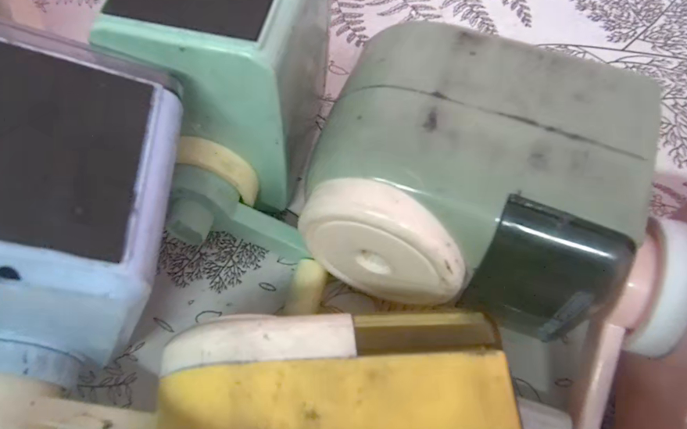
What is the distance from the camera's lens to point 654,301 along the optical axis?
0.143 metres

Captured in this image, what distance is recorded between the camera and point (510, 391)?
12.1 cm

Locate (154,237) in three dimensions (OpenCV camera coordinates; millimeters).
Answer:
(-40, 4, 106)

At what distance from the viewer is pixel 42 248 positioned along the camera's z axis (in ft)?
0.309

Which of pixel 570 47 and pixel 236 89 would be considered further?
pixel 570 47

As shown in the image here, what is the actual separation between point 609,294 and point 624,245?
13 millimetres

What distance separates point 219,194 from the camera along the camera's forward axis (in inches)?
6.25

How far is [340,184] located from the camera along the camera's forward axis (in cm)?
14.1

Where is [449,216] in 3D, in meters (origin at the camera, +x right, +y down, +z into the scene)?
(0.025, 0.000, 0.135)

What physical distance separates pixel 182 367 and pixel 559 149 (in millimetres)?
105

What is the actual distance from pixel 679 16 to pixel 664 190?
0.287 ft

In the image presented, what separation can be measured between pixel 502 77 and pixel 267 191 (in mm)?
77

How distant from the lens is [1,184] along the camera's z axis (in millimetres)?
95

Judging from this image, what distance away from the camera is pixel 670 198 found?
0.204 metres

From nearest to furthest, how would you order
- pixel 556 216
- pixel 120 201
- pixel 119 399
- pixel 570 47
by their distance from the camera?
pixel 120 201 → pixel 556 216 → pixel 119 399 → pixel 570 47

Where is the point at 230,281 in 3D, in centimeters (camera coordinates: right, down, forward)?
(-4.1, 2.2, 17.9)

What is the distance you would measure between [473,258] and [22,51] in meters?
0.118

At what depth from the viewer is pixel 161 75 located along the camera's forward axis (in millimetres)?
120

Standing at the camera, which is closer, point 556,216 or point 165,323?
point 556,216

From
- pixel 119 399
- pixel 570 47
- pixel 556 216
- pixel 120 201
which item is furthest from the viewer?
pixel 570 47

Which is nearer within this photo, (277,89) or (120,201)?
(120,201)

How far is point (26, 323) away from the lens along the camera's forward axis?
0.109 meters

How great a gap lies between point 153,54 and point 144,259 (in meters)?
0.055
